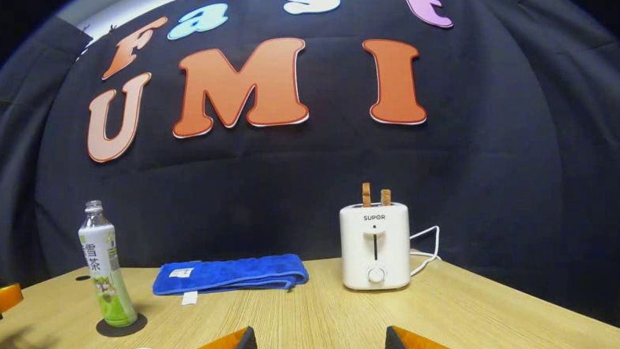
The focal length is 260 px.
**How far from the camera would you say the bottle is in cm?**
Seen from the camera, the bottle lies at a depth of 25.4 cm.

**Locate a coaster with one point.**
<128, 330>

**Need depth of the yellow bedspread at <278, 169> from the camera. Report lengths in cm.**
I don't see a yellow bedspread.

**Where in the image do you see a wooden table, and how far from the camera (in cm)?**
<324, 312>, 32.1 cm

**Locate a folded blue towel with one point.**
<230, 274>

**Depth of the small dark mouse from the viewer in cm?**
I don't see any small dark mouse in this image.

